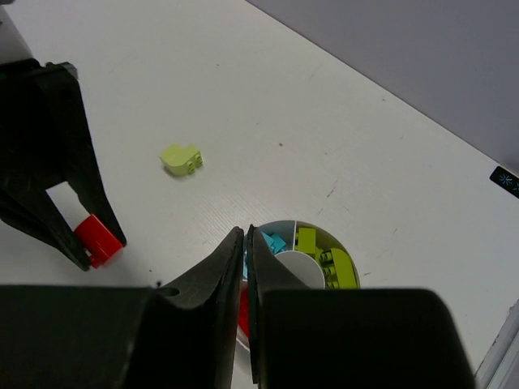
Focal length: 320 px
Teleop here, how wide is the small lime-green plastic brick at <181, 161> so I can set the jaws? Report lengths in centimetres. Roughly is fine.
5 centimetres

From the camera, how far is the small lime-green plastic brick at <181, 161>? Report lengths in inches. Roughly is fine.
18 inches

